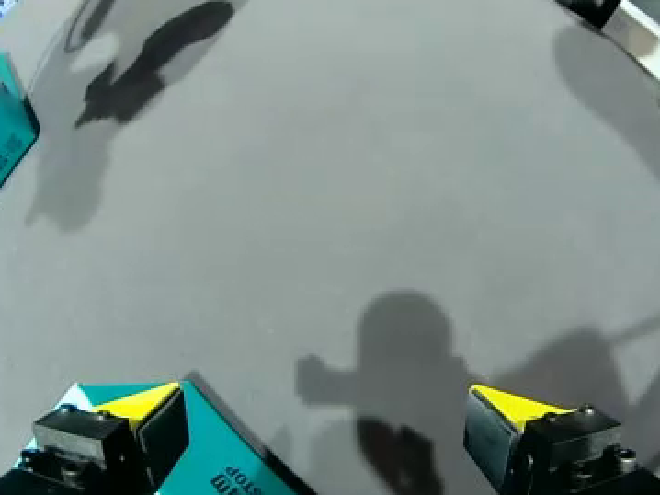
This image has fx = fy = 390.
[request] Is the surface at (318, 254) further away from the camera than the surface at (68, 148)? Answer in JSON.
[reply] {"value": false}
[request] Can you tell how far the surface at (100, 341) is from the camera (mm)? Answer in JSON.
[reply] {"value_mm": 318}
[request] Give me the range from the camera to the surface at (385, 91). In mm, please. Answer in JSON.
[reply] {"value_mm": 357}
[request] What's the z-distance of the surface at (596, 243) from the camera (mm)? Answer in JSON.
[reply] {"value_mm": 293}
[request] How far back from the lens is the surface at (245, 229) (mm)? Answer in JSON.
[reply] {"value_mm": 332}
